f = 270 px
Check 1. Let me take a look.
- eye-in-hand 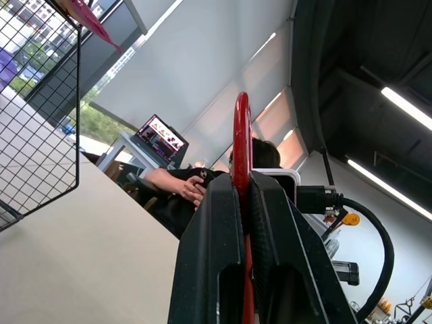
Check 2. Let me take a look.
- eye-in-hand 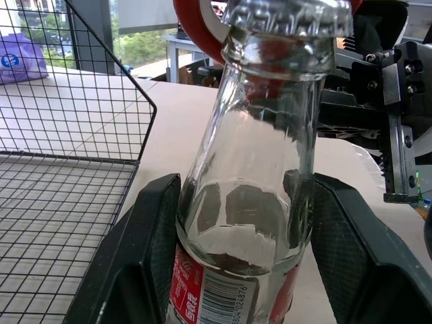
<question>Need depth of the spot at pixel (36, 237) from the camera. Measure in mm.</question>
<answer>From where the picture was taken, the spot at pixel (36, 237) is about 202 mm away.</answer>
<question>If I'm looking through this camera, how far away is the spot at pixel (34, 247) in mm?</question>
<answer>From where the picture was taken, the spot at pixel (34, 247) is about 195 mm away.</answer>
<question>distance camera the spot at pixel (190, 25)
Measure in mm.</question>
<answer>The distance from the camera to the spot at pixel (190, 25) is 72 mm.</answer>
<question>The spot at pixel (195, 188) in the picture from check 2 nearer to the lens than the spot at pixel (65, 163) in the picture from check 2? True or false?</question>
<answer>True.</answer>
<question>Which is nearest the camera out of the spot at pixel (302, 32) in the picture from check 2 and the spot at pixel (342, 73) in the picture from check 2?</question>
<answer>Of the spot at pixel (302, 32) in the picture from check 2 and the spot at pixel (342, 73) in the picture from check 2, the lower depth value goes to the spot at pixel (302, 32) in the picture from check 2.</answer>
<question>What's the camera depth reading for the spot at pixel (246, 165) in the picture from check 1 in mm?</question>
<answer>Relative to the camera, the spot at pixel (246, 165) in the picture from check 1 sits at a depth of 87 mm.</answer>
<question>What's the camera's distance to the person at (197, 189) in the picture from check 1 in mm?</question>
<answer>The depth of the person at (197, 189) in the picture from check 1 is 942 mm.</answer>
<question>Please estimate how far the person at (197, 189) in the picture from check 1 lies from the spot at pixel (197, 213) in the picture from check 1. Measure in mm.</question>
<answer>A straight line from the person at (197, 189) in the picture from check 1 to the spot at pixel (197, 213) in the picture from check 1 would be 873 mm long.</answer>
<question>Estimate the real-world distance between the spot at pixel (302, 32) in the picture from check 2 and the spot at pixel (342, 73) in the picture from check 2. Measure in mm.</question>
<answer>The direct distance between the spot at pixel (302, 32) in the picture from check 2 and the spot at pixel (342, 73) in the picture from check 2 works out to 83 mm.</answer>
